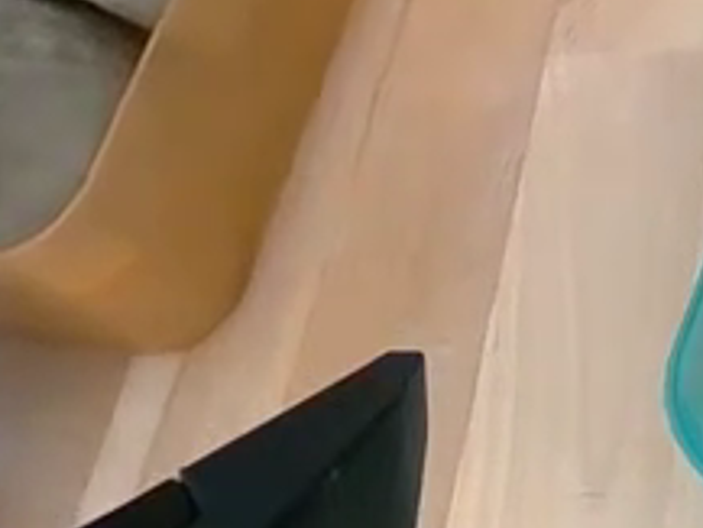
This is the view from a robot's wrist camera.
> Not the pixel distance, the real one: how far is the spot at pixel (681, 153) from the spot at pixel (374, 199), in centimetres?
The distance is about 8.1 centimetres.
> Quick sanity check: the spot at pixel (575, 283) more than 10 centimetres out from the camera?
yes
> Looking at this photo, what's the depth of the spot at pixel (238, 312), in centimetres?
Somewhere near 28.1 centimetres.
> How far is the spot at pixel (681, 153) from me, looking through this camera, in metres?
Somewhere near 0.246 metres.
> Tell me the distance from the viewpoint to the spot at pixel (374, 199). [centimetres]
The camera is 28.0 centimetres from the spot at pixel (374, 199).
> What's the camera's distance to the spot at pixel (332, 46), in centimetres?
31.1 centimetres or so.
